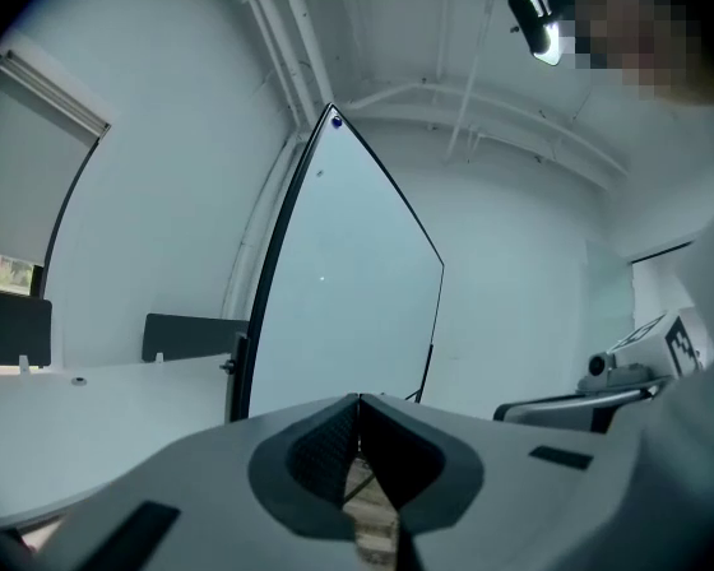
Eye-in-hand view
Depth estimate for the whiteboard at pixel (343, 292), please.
About 0.471 m.
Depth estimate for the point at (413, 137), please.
About 1.811 m.
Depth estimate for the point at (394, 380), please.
About 0.780 m.
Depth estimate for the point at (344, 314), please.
About 0.481 m.
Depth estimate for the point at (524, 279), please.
About 1.394 m.
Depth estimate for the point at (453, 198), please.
About 1.613 m.
